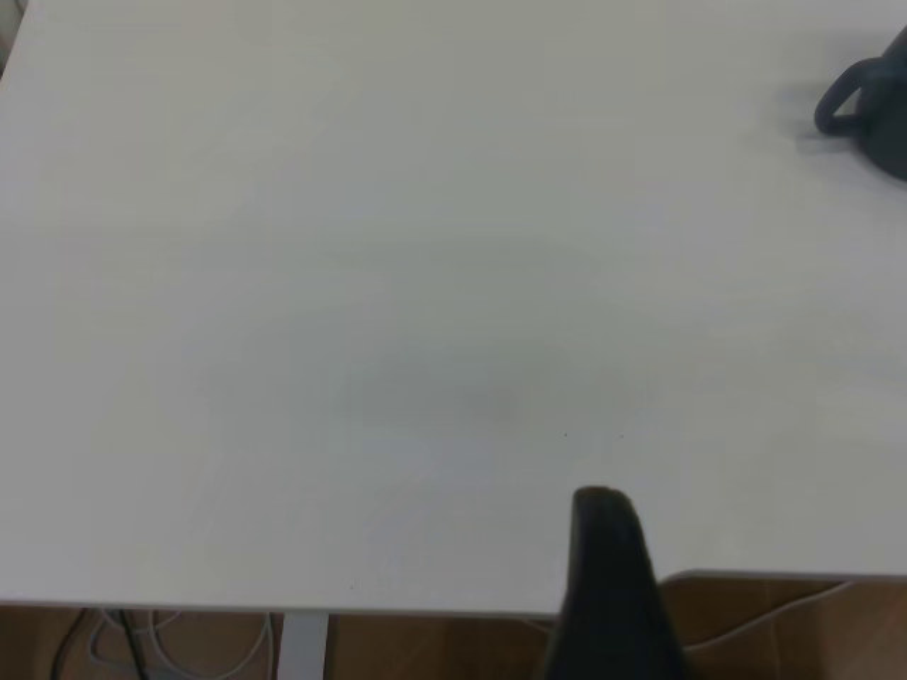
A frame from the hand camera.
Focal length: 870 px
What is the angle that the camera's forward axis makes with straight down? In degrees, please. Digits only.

27

